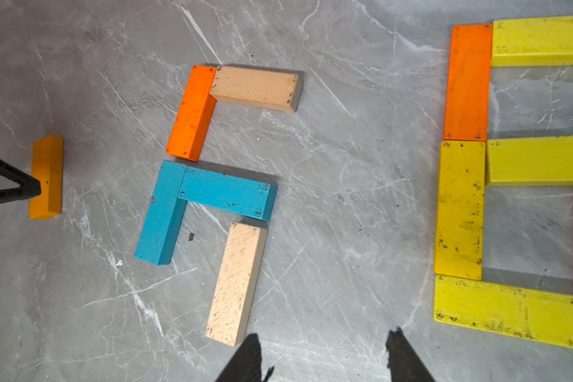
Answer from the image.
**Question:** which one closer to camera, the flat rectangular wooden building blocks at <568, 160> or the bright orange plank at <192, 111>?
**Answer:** Between the flat rectangular wooden building blocks at <568, 160> and the bright orange plank at <192, 111>, the one that comes first in depth is the flat rectangular wooden building blocks.

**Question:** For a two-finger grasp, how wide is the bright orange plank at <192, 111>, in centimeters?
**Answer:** The bright orange plank at <192, 111> is roughly 3.2 centimeters across.

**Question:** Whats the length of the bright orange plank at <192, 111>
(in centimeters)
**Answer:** Measured end to end, the bright orange plank at <192, 111> is approximately 8.9 centimeters.

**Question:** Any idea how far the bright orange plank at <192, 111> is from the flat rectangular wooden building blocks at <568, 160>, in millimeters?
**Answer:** The direct distance between the bright orange plank at <192, 111> and the flat rectangular wooden building blocks at <568, 160> works out to 310 millimeters.

